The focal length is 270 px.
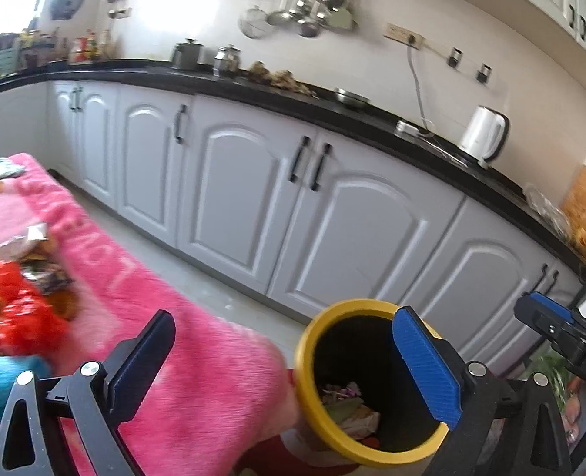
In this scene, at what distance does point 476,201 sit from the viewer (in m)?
0.544

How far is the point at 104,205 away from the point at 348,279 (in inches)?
49.21

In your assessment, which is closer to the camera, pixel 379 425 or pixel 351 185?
pixel 379 425

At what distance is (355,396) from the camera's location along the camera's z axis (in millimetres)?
473

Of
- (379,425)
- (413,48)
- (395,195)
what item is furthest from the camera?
(413,48)

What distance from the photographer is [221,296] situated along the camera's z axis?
991 mm

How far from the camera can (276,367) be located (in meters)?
0.242

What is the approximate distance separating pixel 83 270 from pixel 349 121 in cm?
58.4

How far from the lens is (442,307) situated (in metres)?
0.704

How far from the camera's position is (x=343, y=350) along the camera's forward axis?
462 millimetres

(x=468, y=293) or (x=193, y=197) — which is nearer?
(x=468, y=293)

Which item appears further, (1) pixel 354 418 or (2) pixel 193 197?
(2) pixel 193 197

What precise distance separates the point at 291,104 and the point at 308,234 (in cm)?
35.5

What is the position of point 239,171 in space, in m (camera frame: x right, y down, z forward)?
(-0.152, -0.192, 0.742)

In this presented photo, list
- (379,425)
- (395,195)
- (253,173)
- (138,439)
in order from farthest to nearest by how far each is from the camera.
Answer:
1. (253,173)
2. (395,195)
3. (379,425)
4. (138,439)

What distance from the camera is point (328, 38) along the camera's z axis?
3.052ft

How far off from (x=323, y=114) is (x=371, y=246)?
0.364 meters

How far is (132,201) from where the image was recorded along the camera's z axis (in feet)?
3.212

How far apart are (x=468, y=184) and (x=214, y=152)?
69.2 centimetres

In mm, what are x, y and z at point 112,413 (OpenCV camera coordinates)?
(-51, 50, 51)

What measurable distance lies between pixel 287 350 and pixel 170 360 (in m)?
0.747

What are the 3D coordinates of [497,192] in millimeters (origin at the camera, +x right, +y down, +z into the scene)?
(490, -109, 497)

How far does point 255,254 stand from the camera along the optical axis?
2.820 feet
